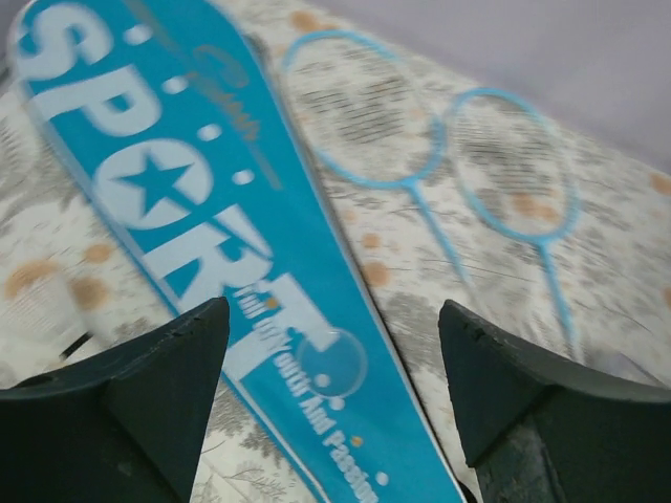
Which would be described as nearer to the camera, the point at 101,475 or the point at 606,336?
the point at 101,475

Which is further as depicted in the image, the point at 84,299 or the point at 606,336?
the point at 606,336

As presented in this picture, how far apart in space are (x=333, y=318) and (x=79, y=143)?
0.975ft

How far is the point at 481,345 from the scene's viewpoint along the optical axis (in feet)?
0.340

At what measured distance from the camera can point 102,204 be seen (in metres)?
0.377

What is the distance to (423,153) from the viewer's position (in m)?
0.529

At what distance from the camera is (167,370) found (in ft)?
0.309

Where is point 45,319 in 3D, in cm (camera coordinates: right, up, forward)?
(-24.6, -5.4, 34.1)

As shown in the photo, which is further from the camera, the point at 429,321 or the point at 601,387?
the point at 429,321

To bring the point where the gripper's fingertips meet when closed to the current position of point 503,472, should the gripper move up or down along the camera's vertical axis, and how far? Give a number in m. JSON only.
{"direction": "down", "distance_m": 0.029}

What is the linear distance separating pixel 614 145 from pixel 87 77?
0.747 m

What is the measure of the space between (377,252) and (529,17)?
1.203 feet

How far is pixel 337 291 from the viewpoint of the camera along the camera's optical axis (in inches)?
16.17

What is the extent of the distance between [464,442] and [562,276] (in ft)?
1.587

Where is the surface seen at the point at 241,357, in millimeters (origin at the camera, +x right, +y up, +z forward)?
(-85, -91, 364)

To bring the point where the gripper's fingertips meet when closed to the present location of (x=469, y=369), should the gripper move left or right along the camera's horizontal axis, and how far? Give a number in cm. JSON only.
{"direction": "right", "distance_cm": 3.9}

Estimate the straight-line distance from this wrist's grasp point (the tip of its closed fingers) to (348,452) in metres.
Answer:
0.263

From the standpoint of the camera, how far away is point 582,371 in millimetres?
83

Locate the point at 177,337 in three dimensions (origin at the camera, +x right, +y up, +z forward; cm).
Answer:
(-4.0, -2.1, 10.1)

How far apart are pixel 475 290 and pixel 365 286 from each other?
138 mm

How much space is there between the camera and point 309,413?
364 millimetres

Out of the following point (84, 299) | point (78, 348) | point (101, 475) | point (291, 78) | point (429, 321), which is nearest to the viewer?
point (101, 475)

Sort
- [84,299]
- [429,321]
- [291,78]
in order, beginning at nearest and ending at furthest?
[84,299], [429,321], [291,78]

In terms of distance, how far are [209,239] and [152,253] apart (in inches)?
2.06

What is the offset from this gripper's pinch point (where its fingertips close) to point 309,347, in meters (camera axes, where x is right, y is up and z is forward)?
(-0.024, -0.067, 0.236)

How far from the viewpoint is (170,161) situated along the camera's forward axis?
0.412m

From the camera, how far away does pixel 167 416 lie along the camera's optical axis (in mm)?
95
